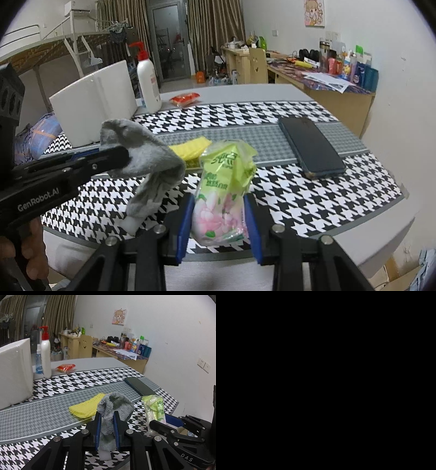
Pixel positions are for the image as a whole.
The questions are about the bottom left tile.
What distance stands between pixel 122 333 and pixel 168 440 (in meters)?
1.24

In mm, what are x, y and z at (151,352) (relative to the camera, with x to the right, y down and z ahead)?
(547, -386, 1042)

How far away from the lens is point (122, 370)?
0.49 meters

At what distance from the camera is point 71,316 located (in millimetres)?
2673

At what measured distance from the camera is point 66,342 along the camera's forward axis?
2168 millimetres

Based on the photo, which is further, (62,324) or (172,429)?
(62,324)

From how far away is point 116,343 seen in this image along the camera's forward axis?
120.9cm

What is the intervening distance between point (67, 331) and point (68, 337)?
743 mm

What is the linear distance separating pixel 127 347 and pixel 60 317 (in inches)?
121.10

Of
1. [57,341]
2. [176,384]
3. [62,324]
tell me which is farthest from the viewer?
[62,324]

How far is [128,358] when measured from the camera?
780mm

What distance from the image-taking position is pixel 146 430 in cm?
20.0

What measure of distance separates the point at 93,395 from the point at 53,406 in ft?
0.40

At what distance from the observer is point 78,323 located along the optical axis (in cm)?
248.0

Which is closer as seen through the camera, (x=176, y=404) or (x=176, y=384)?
(x=176, y=404)

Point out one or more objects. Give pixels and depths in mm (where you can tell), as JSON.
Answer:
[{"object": "red snack packet", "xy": [66, 367], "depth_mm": 355}, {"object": "white foam block", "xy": [8, 373]}, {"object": "houndstooth cloth", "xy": [31, 417], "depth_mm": 155}, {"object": "grey sock", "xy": [115, 405], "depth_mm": 114}, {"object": "white pump bottle", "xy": [45, 356], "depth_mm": 256}, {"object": "yellow foam net", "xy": [86, 406]}]

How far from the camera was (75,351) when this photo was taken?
166.4 cm

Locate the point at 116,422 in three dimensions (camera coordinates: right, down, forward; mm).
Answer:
(9, 41, 88)
